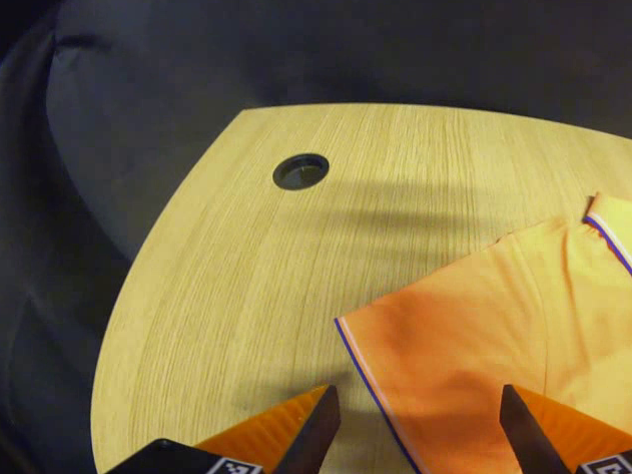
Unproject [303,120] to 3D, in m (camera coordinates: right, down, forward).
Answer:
(-0.024, -0.169, 0.393)

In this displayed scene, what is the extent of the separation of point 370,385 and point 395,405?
0.81 inches

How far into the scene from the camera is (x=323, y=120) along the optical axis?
384 millimetres

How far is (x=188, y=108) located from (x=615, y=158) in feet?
1.923

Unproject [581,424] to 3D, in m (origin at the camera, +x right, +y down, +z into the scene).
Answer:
(0.093, 0.082, 0.069)

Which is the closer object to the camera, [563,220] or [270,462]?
[270,462]

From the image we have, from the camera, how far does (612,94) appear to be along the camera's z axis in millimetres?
229

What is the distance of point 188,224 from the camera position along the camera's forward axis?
0.303 meters

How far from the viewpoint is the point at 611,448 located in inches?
1.84

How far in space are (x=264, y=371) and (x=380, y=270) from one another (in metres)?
0.113

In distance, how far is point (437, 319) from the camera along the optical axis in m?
0.188

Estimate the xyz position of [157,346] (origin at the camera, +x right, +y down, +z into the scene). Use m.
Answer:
(-0.133, 0.091, 0.221)

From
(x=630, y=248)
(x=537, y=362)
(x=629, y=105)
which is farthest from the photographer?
(x=629, y=105)

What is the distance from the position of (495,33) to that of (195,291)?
40.9 cm

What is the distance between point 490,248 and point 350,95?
11.86 inches

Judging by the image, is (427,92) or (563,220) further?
(427,92)

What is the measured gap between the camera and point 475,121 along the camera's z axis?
1.094ft

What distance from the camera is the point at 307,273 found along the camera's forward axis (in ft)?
0.770

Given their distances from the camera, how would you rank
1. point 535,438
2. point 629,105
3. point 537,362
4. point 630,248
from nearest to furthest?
1. point 535,438
2. point 537,362
3. point 630,248
4. point 629,105

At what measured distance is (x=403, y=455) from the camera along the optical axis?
138 mm

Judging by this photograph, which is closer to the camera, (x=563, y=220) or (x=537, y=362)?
(x=537, y=362)

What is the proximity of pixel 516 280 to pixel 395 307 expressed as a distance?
0.296 ft

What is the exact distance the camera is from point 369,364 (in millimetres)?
179
